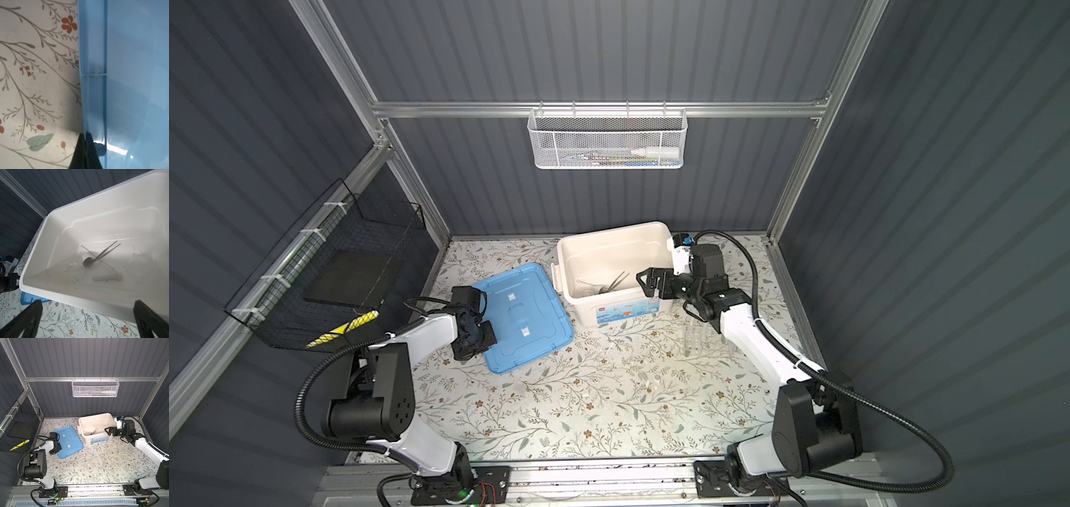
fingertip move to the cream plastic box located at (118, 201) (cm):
right: 8, up: 9 and forward: 19
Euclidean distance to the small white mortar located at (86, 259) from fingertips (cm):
25
